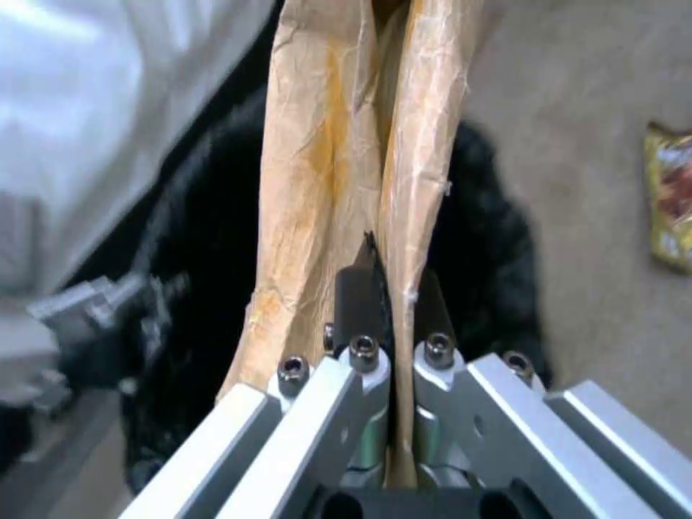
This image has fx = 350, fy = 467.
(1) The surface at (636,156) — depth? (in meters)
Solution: approximately 0.550 m
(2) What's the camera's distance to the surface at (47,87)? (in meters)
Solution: approximately 0.390 m
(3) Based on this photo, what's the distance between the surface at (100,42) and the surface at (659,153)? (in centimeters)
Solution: approximately 77.1 cm
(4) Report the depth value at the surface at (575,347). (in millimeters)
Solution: approximately 454 mm
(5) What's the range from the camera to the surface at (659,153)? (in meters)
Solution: approximately 0.523 m
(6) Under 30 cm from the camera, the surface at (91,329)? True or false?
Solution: true
